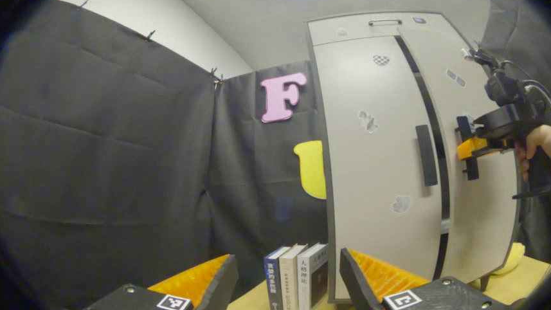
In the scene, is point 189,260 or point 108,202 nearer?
point 108,202

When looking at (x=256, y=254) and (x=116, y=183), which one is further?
(x=256, y=254)

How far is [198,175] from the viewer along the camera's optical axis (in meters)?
1.093

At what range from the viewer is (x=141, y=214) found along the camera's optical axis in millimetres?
730

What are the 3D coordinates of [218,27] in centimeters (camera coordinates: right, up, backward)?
(-69.7, 173.8, -196.8)

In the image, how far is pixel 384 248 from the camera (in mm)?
400

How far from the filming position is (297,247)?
64.7 centimetres

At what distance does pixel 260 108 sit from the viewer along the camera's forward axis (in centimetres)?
124.0

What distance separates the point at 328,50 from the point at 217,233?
117.9 cm

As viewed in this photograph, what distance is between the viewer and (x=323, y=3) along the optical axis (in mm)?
1572

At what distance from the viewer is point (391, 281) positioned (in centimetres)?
8.4

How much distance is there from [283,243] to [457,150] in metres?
0.950

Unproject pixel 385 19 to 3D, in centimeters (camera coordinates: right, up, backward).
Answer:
(35.8, 51.0, -46.6)

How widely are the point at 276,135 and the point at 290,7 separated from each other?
1761 mm

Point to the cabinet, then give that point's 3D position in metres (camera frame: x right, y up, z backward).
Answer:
(383, 28), at (0.348, 0.470, -0.483)

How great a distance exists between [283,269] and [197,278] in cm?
54.0

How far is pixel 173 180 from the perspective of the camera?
0.933m

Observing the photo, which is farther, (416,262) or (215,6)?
(215,6)
